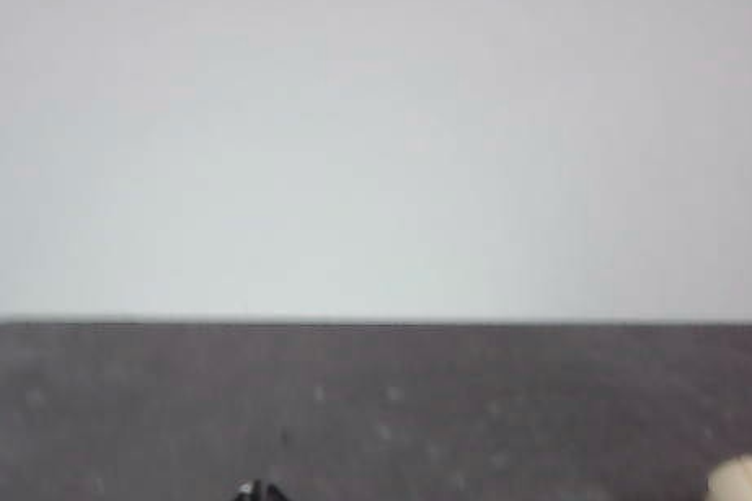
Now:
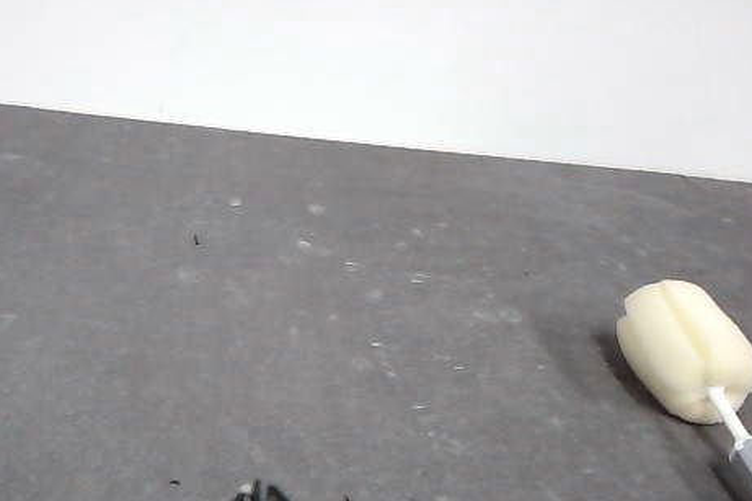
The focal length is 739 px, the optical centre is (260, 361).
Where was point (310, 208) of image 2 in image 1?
[389, 394]
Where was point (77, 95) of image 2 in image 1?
[173, 305]
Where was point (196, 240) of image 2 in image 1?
[284, 437]
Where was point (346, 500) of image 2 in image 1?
out of view
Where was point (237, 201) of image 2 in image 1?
[320, 394]
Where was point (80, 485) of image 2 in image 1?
out of view
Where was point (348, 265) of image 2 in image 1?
[429, 452]
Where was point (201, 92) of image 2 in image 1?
[282, 292]
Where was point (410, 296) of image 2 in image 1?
[492, 481]
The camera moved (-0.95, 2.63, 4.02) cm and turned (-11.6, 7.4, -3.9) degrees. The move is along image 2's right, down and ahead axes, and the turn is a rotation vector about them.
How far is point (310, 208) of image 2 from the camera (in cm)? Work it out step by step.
Same point in image 1: (389, 394)
Lens distortion: small
Without the rotation = (389, 394) rotated by (11.6, -7.4, 3.9) degrees = (295, 249)
Disparity in y = 249 - 208 = 41 px
Pixels from centre = 249 - 361 = -112 px
Depth = (focal length * move down - pixels from centre * move ahead) / disparity = (739 * 2.63 - (-112) * 4.02) / 41 = (1943.57 - (-450.24)) / 41 = 2393.81 / 41 = 58.4 cm
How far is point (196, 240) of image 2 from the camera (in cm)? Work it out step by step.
Same point in image 1: (284, 437)
Lens distortion: small
Without the rotation = (284, 437) rotated by (11.6, -7.4, 3.9) degrees = (188, 285)
Disparity in y = 285 - 240 = 45 px
Pixels from centre = 285 - 361 = -76 px
Depth = (focal length * move down - pixels from centre * move ahead) / disparity = (739 * 2.63 - (-76) * 4.02) / 45 = (1943.57 - (-305.52)) / 45 = 2249.09 / 45 = 50.0 cm
